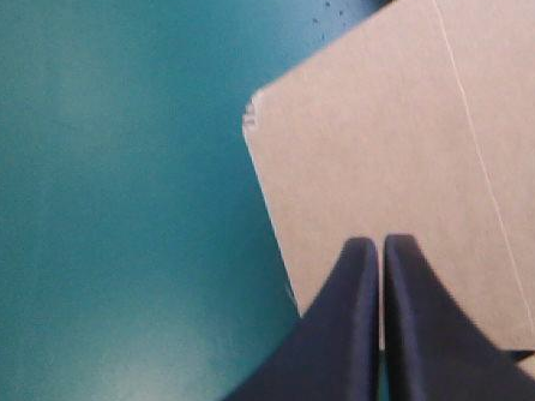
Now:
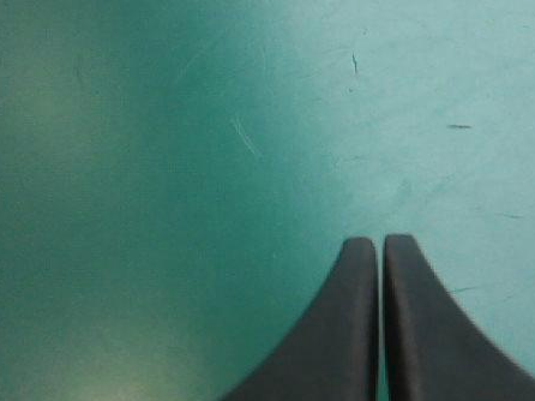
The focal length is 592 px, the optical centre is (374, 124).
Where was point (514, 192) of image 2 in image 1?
hidden
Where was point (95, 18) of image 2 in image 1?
[179, 198]
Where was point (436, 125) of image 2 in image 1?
hidden
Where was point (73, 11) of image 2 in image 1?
[162, 192]
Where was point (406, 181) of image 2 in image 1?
hidden
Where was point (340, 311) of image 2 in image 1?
on the gripper
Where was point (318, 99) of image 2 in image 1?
hidden
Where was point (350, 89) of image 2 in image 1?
hidden
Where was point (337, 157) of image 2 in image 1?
hidden
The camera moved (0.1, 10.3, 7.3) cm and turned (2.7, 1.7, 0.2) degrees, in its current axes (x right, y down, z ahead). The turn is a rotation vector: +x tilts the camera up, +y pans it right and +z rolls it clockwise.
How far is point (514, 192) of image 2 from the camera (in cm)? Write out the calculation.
Match in image 1: hidden, so can't triangulate
Estimated depth ≈ 22.6 cm
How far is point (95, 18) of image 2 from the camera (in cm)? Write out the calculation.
Match in image 1: (179, 198)
Lens distortion: small
Without the rotation = (179, 198) rotated by (-2.7, -1.7, -0.2) degrees = (158, 228)
Parallax in y = 228 - 18 = 210 px
Pixels from centre = 228 - 124 = 104 px
Depth = (focal length · move down - pixels from centre · move ahead) / parallax = (592 · 10.3 - 104 · 7.3) / 210 = (6097.6 - 759.2) / 210 = 5338.4 / 210 = 25.4 cm
